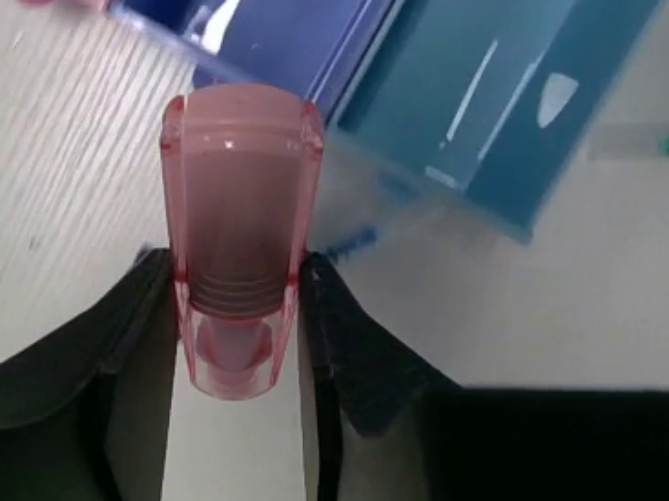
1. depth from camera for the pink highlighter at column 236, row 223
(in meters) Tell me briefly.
0.128m or so.
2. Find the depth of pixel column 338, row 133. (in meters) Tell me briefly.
Pixel column 338, row 133 sits about 0.218m away.
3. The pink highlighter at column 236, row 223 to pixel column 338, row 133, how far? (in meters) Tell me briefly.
Just about 0.097m.
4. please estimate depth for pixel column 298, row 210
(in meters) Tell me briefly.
I'd say 0.128m.
